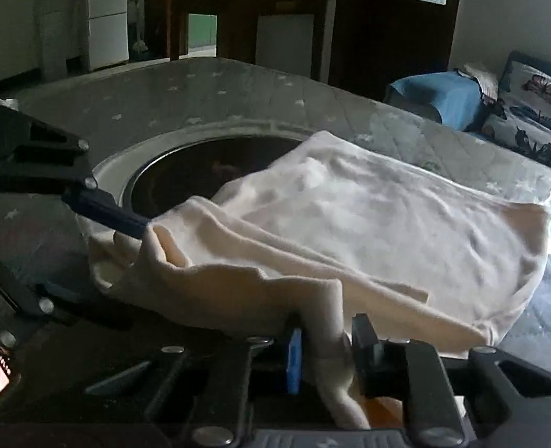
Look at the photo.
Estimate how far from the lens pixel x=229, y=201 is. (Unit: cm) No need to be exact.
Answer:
32 cm
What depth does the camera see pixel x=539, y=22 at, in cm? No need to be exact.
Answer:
139 cm
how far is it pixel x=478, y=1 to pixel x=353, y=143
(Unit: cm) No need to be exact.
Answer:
181 cm
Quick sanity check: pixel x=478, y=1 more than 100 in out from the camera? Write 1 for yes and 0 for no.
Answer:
0
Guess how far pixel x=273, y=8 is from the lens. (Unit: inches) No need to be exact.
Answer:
84 in
